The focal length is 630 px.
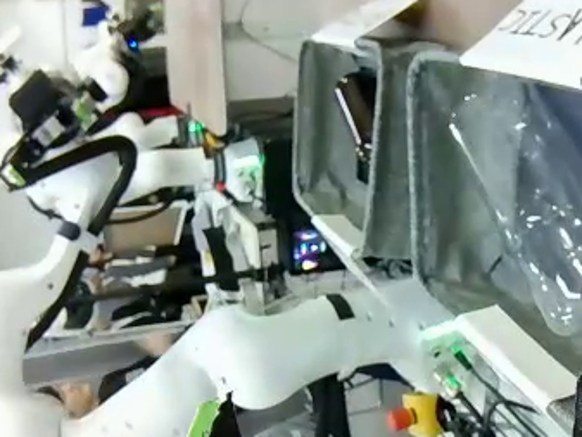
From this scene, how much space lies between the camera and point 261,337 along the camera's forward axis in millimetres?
821

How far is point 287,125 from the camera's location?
210.4cm

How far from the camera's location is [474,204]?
1.819ft

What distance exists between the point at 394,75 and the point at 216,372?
1.487 ft

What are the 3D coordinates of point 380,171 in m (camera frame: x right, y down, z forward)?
(0.085, -0.045, 0.597)

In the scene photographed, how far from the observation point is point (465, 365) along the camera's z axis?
863mm

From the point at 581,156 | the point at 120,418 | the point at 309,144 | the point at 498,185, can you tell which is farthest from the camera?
the point at 309,144

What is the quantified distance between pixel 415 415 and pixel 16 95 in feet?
2.585

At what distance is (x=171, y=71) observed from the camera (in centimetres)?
244.3

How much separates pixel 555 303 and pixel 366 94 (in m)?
0.386

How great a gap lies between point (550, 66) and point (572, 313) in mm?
223

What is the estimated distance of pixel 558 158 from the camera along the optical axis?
459 mm

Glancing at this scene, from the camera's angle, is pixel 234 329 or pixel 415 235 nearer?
pixel 415 235

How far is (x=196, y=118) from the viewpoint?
214.7cm

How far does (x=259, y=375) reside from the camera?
2.641 ft

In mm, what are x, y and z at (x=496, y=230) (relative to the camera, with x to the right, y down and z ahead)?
(186, 10, 552)

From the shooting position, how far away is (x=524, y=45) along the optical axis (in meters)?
0.378

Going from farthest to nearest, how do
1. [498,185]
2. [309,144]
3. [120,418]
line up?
[309,144] → [120,418] → [498,185]

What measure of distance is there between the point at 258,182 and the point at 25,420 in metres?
1.346

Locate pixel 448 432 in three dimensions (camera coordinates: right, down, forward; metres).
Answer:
(0.258, 0.359, 0.989)

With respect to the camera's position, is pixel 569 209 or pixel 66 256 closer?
pixel 569 209

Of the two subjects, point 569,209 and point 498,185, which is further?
point 498,185
